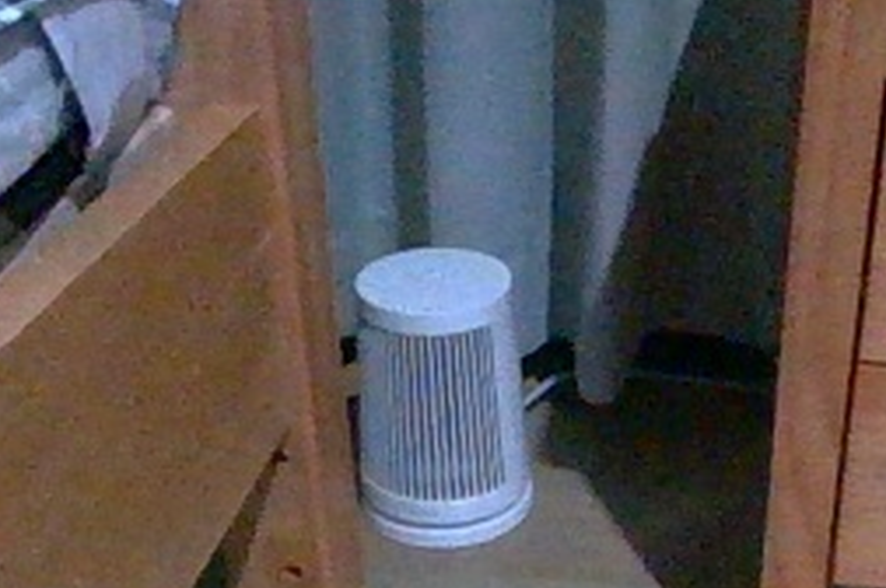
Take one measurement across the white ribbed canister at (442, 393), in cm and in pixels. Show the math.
Actual size: about 20.7 cm
Edge pixels: (438, 249), (448, 543)
Apparent size = sqrt((448 - 438)^2 + (543 - 249)^2) = 294 px
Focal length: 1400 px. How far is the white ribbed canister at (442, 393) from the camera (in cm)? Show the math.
Depth = focal length * actual size / apparent size = 1400 * 20.7 / 294 = 98.6 cm
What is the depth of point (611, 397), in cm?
115.1
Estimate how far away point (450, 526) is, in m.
0.990
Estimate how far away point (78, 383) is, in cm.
45.4
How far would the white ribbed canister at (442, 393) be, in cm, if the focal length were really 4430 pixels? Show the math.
Depth = focal length * actual size / apparent size = 4430 * 20.7 / 294 = 311.9 cm
